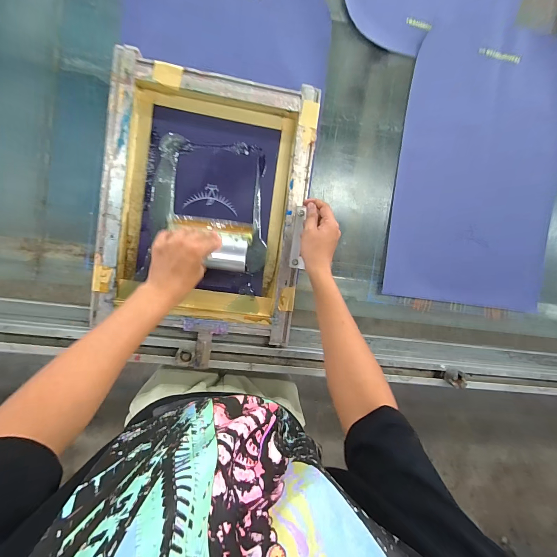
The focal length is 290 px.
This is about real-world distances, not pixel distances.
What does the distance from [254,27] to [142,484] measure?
2.523 ft

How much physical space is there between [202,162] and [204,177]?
0.094 feet

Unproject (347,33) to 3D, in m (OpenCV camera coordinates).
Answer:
(0.140, -0.501, 0.590)

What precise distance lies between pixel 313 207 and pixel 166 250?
0.269 meters

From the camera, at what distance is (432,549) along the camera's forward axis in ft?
0.711

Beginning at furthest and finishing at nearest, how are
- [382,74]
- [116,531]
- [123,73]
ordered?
[382,74] > [123,73] > [116,531]

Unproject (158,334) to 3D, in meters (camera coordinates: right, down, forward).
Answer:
(-0.240, 0.112, 0.576)

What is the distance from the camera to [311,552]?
0.205 meters

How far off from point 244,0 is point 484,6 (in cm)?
51.6

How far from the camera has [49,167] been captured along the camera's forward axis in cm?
53.2

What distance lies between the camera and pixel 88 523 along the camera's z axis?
0.734 ft

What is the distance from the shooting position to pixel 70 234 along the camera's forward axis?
21.64 inches

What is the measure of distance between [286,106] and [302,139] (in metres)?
0.071

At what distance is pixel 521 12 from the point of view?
664 mm

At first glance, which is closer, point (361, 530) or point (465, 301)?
point (361, 530)

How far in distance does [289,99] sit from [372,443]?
589mm

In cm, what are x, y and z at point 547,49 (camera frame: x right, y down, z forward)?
(60.7, -51.7, 65.3)

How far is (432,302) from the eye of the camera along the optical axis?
654 millimetres

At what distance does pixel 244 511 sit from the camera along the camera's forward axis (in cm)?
25.9

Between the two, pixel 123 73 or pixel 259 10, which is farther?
pixel 259 10

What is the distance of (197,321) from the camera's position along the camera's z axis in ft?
1.843

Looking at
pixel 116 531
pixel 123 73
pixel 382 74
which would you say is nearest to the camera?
pixel 116 531

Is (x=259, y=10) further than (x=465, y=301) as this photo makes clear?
No
